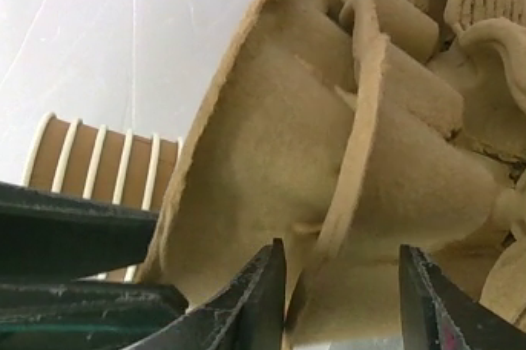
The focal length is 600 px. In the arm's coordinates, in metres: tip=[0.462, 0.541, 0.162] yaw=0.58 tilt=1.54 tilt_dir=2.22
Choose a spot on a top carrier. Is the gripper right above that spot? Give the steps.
Top carrier: pixel (322, 158)
Spot straight below the gripper: (342, 258)
Offset right in the picture ≈ 0.019 m (as if seen from straight overhead; perspective puts the point's pixel left of the landing spot)
Offset up in the picture ≈ 0.013 m
Picture right, in the arm's axes = (cos(yaw), sin(yaw)) = (cos(0.58), sin(0.58)) = (0.836, 0.548)
Picture up, in the arm's axes = (-sin(yaw), cos(yaw)) = (-0.548, 0.836)
Move = offset right × picture right + offset up × picture up = 0.019 × (0.836, 0.548) + 0.013 × (-0.548, 0.836) = (0.009, 0.021) m
Goal = tip + move = (0.462, 0.541) + (0.009, 0.021) = (0.471, 0.562) m
Length of the move = √(0.009² + 0.021²) = 0.023 m
Lined up (within 0.02 m)? 0.023 ≥ 0.02, so no
